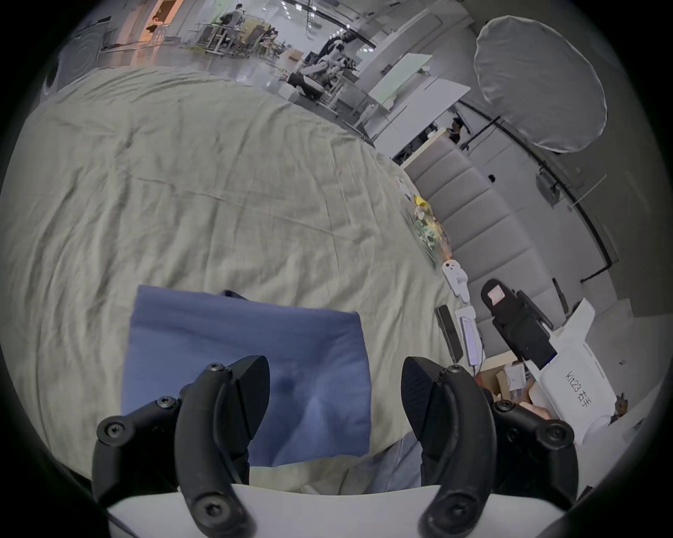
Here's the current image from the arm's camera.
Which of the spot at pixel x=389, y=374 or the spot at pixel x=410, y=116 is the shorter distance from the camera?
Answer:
spot at pixel x=389, y=374
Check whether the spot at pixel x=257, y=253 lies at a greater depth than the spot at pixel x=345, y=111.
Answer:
No.
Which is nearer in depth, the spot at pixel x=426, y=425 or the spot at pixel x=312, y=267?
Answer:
spot at pixel x=426, y=425
